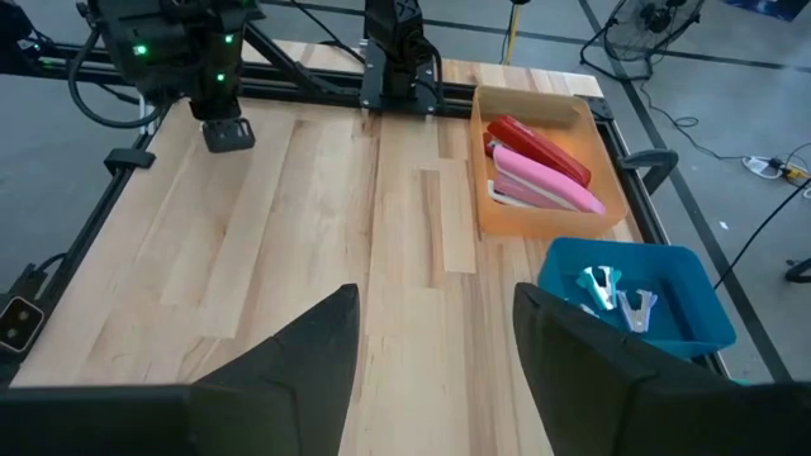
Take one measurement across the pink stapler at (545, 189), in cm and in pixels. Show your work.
True size ≈ 15.5 cm
Edges: (495, 167), (601, 215)
Size in the image = √((601 - 495)² + (215 - 167)²) = 116 px
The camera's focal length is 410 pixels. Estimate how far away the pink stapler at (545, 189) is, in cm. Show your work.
Depth = focal length · true size / size in the image = 410 · 15.5 / 116 = 54.8 cm
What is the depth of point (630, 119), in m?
2.252
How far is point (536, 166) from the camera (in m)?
0.549
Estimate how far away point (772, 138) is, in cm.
227.1
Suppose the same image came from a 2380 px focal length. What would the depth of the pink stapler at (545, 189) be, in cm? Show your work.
Depth = focal length · true size / size in the image = 2380 · 15.5 / 116 = 318.0 cm
